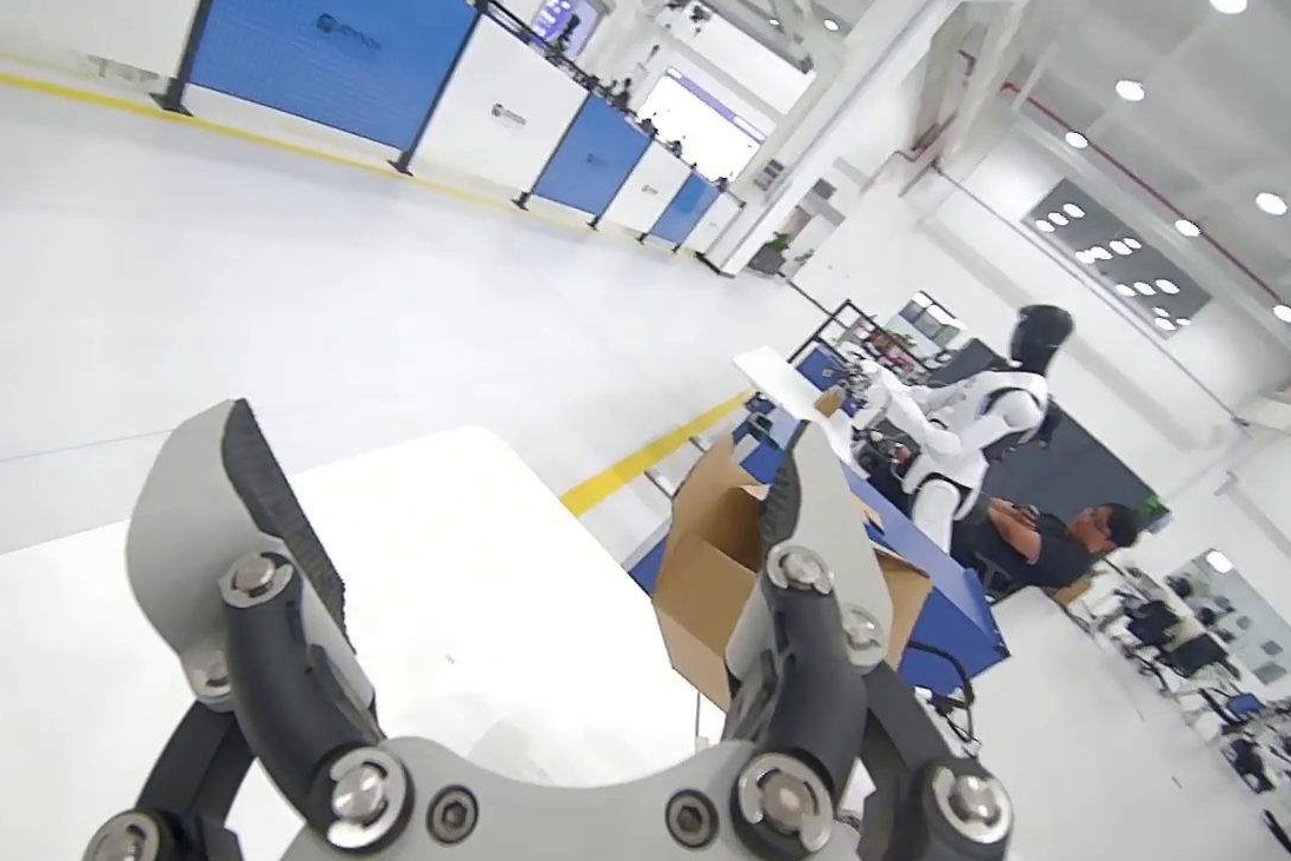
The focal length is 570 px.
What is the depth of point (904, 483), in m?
2.354
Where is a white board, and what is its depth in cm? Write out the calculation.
Pixel: (505, 110)
Opposite edges: (472, 175), (536, 52)
Apparent span = sqrt((536 - 472)^2 + (175 - 52)^2) = 139 px
Physical span: about 90.8 cm
Distance from the camera = focal length * physical span / apparent span = 570 * 90.8 / 139 = 372.3 cm
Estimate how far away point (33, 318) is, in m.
1.282
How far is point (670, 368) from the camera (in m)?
3.870
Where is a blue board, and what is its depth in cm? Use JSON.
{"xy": [328, 27], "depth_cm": 265.4}
